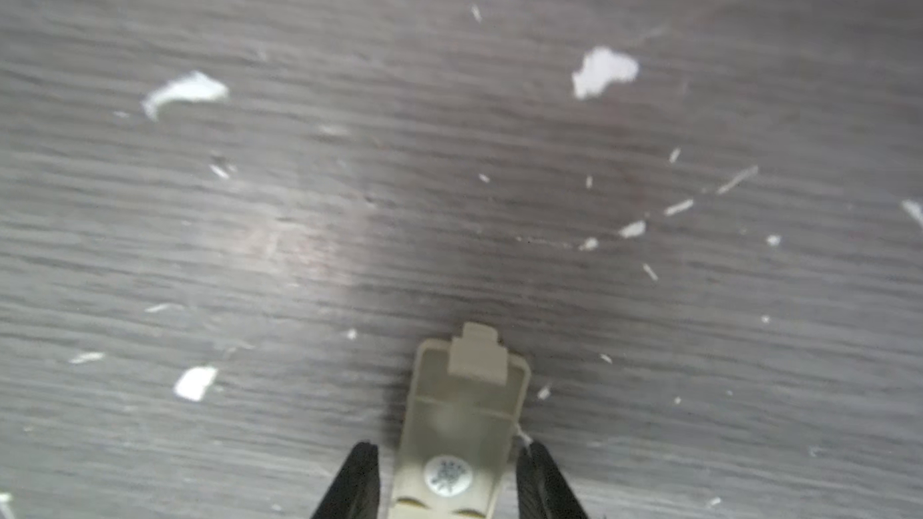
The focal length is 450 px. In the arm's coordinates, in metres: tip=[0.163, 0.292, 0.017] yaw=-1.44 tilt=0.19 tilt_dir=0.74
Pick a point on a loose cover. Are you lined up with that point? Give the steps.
Loose cover: pixel (458, 422)
Where the gripper would land: (446, 450)
Error right in the image: about 0.003 m
Error up in the image: about 0.007 m
Image right, in the arm's axes = (cos(yaw), sin(yaw)) = (cos(-1.44), sin(-1.44)) = (0.130, -0.991)
Image up, in the arm's axes = (-sin(yaw), cos(yaw)) = (0.991, 0.130)
Move = error right * image right + error up * image up = 0.003 * (0.130, -0.991) + 0.007 * (0.991, 0.130) = (0.007, -0.002) m
Goal = tip + move = (0.163, 0.292) + (0.007, -0.002) = (0.170, 0.290) m
Length of the move = sqrt(0.007^2 + (-0.002)^2) = 0.007 m
Lined up (within 0.02 m)? 0.007 < 0.02, so yes
